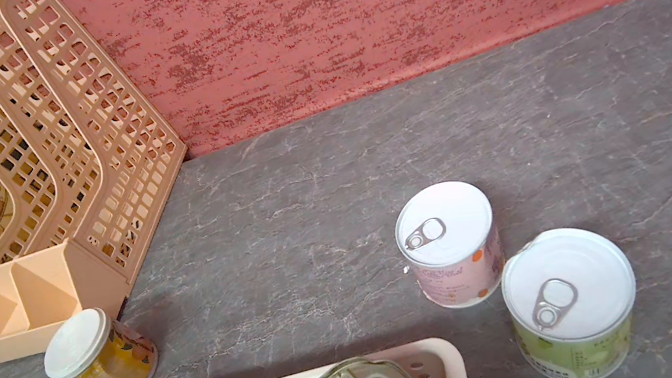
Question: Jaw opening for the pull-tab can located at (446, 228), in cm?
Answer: 7.0cm

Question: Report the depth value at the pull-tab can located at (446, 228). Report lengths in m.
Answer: 0.333m

